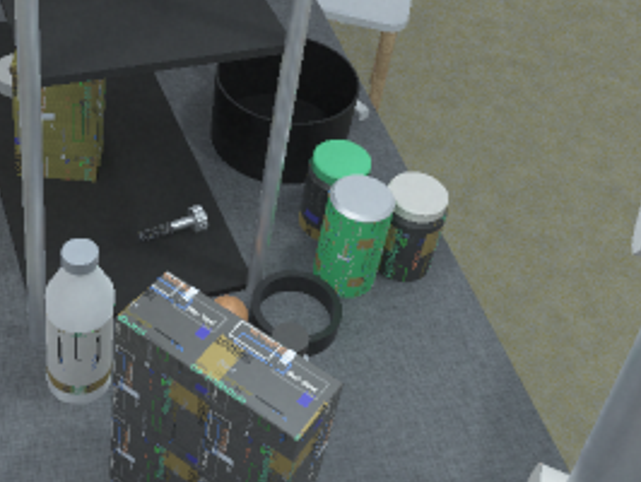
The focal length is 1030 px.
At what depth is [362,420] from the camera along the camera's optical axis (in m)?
0.997

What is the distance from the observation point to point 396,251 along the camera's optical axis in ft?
3.562

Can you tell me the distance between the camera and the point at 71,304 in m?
0.866

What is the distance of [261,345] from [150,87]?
596 millimetres

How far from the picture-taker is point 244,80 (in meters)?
1.269

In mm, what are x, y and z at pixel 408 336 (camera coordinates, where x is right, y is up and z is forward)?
(89, -95, 1074)

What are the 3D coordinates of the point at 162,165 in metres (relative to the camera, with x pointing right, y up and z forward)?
(-0.181, 0.087, 1.176)

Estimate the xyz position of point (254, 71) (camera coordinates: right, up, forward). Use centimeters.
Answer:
(-8.3, 21.1, 126.7)

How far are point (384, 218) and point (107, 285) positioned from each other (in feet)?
0.930

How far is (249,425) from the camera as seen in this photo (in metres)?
0.737

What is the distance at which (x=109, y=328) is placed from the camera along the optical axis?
0.911m

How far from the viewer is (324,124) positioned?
3.748 feet

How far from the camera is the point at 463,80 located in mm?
2779

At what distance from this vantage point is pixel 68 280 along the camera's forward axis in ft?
2.820
